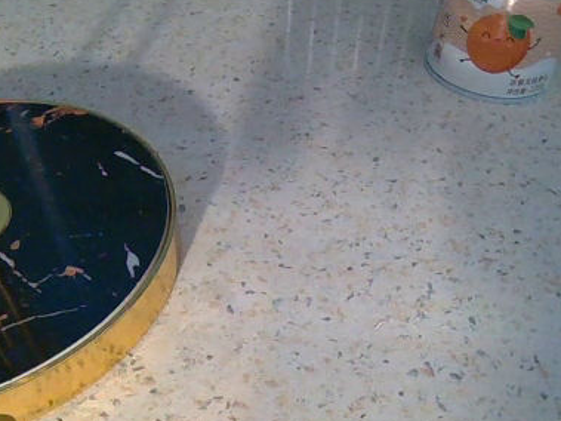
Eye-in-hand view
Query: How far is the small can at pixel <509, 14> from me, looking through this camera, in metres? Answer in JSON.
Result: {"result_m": 0.286}
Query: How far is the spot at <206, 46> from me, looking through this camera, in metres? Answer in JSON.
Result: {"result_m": 0.351}
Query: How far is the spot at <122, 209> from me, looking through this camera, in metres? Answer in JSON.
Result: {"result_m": 0.219}
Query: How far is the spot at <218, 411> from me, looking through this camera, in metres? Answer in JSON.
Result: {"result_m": 0.183}
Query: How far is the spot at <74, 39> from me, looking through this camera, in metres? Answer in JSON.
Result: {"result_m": 0.353}
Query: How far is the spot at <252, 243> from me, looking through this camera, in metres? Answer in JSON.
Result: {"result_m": 0.236}
